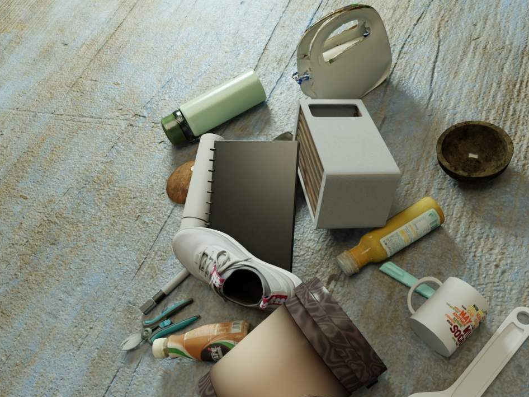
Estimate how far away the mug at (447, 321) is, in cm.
76.2
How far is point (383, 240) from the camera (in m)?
0.831
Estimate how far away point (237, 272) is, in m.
0.802
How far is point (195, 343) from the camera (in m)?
0.809
